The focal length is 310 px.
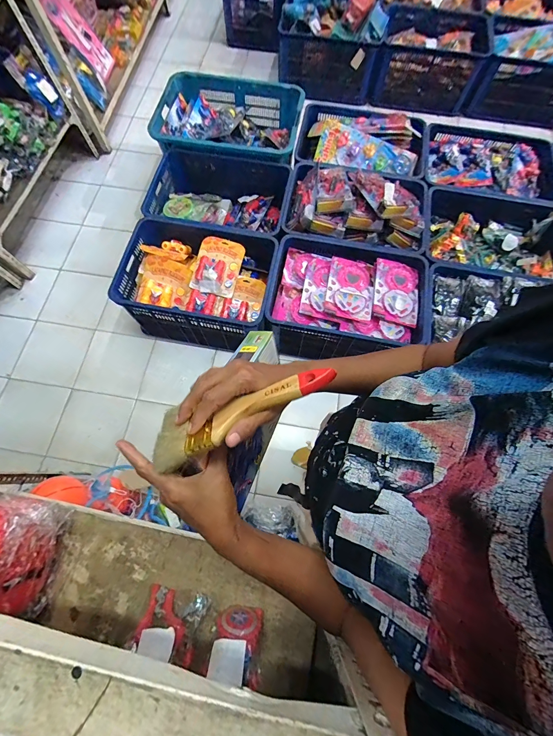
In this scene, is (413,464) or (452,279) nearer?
(413,464)

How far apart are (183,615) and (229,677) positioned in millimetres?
149

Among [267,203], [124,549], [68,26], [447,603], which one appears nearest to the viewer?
[447,603]

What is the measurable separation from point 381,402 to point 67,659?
327 millimetres

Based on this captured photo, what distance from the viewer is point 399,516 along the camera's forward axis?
24.7 centimetres

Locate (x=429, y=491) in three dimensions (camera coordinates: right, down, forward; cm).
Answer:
(11.9, 9.6, 23.8)

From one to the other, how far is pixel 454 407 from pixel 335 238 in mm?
1207

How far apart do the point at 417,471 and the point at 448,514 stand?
40 millimetres

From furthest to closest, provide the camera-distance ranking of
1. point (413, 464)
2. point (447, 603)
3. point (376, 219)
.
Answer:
point (376, 219)
point (413, 464)
point (447, 603)

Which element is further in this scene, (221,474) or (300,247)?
(300,247)

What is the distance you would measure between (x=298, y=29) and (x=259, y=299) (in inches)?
73.24

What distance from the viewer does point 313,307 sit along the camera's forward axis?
120.6cm

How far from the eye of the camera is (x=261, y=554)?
0.323 meters

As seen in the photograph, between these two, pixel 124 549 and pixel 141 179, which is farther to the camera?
pixel 141 179

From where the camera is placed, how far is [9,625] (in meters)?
0.248

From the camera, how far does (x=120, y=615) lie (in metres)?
0.603

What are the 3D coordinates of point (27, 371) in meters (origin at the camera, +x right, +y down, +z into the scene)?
(-1.131, 0.014, 1.390)

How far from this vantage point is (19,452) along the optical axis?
1274 millimetres

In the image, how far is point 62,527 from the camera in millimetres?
629

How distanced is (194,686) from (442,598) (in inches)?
7.77

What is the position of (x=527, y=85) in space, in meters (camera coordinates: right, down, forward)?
(1.470, -1.660, 1.795)

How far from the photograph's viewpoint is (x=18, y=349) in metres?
1.421

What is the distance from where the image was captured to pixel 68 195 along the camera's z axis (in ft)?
5.765
